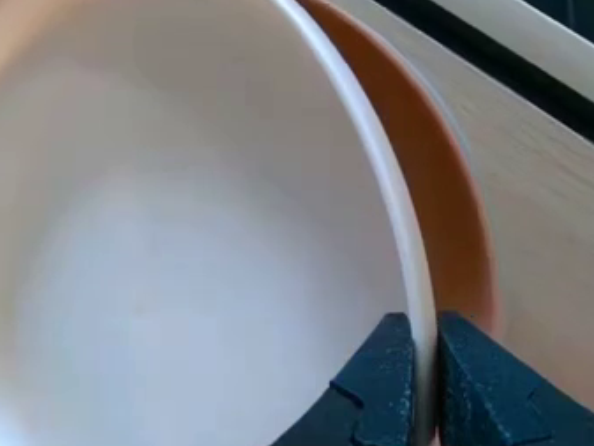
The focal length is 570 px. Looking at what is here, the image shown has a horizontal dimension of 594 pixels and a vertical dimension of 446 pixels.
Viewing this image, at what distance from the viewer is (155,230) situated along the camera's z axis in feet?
0.526

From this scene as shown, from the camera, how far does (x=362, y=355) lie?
8.3 centimetres

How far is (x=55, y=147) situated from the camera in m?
0.176

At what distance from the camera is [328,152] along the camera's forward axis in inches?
4.74

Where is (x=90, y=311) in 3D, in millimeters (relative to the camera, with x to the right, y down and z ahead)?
(-59, 26, 175)

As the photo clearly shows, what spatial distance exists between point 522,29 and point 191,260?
8.50 inches

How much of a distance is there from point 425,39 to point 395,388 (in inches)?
4.87

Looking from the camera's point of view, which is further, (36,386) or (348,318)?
(36,386)

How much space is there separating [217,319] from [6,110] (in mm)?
91

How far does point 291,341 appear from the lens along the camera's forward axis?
136mm

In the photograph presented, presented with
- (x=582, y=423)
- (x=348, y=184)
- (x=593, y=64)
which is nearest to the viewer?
(x=582, y=423)

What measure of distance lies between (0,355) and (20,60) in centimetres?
9.0

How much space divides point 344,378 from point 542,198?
0.353 ft

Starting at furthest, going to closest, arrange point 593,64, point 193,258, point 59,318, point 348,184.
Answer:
point 593,64, point 59,318, point 193,258, point 348,184

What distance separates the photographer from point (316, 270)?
129mm

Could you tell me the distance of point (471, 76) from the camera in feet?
0.532

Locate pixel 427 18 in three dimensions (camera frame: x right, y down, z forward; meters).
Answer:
(0.070, -0.108, 0.299)

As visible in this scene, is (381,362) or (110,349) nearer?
(381,362)

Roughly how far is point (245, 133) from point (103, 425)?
3.87 inches

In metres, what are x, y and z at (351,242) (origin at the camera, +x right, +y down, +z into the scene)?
(0.012, 0.004, 0.121)

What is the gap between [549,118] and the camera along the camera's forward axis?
0.154 meters

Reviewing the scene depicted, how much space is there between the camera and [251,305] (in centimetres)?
14.3

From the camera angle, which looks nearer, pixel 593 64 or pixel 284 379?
pixel 284 379
